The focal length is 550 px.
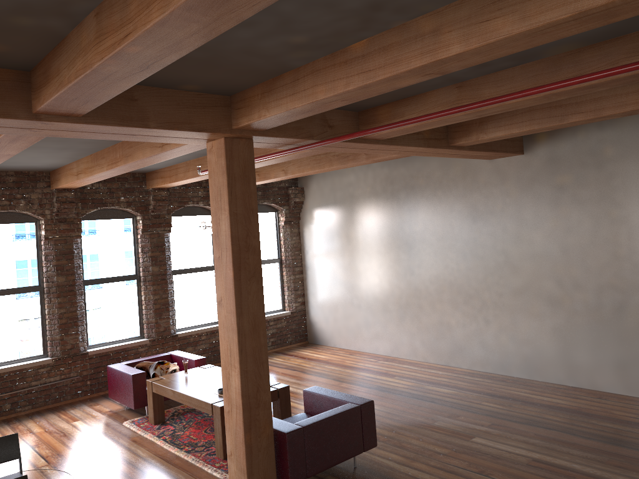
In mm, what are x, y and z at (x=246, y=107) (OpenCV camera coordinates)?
(-561, -821, 4265)

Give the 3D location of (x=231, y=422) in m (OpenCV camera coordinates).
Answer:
(-0.73, 1.73, 4.59)

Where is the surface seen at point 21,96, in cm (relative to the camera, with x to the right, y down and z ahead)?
(-185, -73, 343)

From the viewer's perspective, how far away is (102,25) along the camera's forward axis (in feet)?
8.37

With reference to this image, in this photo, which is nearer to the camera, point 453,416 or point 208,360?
point 453,416

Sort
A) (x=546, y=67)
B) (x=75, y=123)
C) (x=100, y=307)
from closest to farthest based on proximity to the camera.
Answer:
1. (x=75, y=123)
2. (x=546, y=67)
3. (x=100, y=307)

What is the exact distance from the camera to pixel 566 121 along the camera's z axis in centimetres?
535

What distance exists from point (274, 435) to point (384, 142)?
2.97 meters

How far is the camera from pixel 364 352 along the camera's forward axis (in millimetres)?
9951

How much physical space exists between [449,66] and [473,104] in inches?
29.8

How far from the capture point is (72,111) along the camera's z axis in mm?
3470

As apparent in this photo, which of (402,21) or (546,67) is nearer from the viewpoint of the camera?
(402,21)

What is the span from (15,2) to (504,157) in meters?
6.57

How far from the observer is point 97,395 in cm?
832

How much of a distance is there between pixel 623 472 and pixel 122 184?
7513 mm

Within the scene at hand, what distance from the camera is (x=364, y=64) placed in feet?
10.9

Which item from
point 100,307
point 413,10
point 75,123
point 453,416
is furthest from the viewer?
point 100,307

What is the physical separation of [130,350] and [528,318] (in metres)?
6.01

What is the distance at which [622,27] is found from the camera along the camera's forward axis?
3.44m

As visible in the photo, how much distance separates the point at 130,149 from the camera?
5.91 metres

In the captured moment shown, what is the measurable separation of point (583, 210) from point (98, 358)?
284 inches

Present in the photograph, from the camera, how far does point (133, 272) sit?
905 cm

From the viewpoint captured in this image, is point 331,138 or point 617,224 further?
point 617,224
